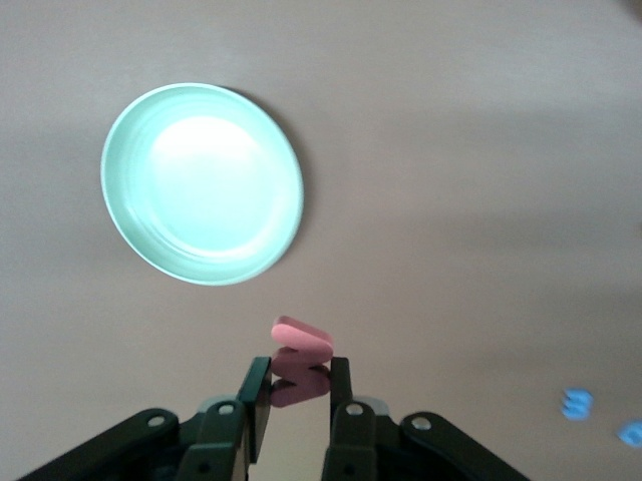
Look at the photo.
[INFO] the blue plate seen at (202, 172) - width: 0.198 m
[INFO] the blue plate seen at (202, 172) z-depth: 0.394 m
